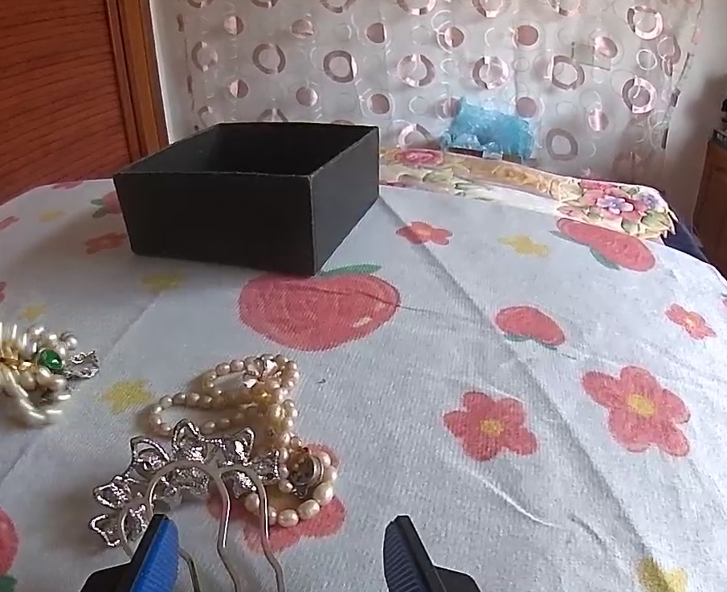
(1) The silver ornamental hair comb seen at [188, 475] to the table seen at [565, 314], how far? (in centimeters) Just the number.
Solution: 20.0
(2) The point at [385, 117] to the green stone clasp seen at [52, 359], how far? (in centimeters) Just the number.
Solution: 210.5
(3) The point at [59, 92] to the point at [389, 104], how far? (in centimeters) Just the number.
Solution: 138.8
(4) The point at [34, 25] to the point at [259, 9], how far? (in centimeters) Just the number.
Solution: 126.5
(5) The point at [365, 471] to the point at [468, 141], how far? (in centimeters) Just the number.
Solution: 202.1
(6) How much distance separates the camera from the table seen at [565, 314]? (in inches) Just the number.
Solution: 9.7
